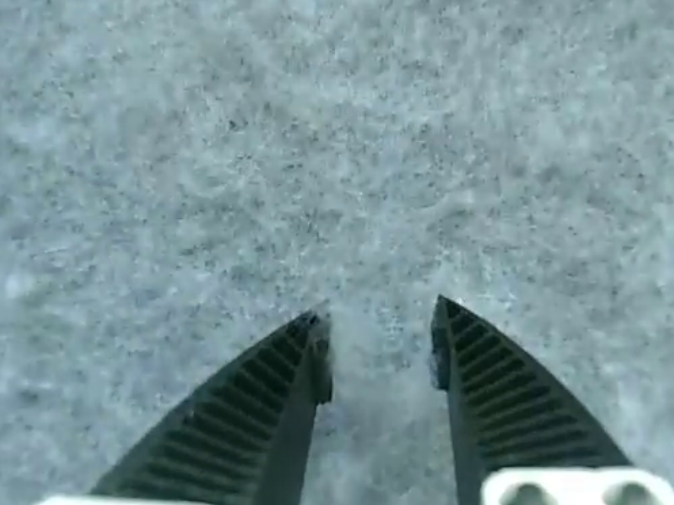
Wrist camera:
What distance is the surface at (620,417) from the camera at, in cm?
approx. 13 cm

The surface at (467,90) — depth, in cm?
approx. 13 cm

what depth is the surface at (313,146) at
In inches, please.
approx. 5 in

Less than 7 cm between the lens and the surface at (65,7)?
no

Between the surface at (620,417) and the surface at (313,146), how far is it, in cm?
approx. 9 cm

